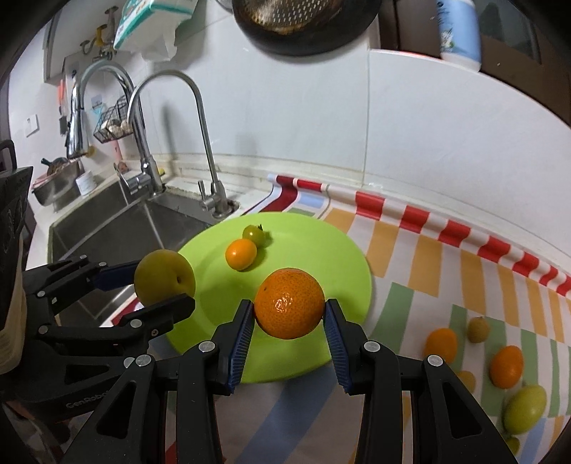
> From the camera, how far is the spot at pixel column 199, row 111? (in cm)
26.4 cm
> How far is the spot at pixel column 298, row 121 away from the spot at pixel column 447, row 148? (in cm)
22.2 cm
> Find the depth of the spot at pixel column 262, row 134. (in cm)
35.3 cm
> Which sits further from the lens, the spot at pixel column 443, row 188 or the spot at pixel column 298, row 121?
The spot at pixel column 298, row 121
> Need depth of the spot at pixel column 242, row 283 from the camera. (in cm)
22.9 cm
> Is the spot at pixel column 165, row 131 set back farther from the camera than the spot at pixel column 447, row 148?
Yes
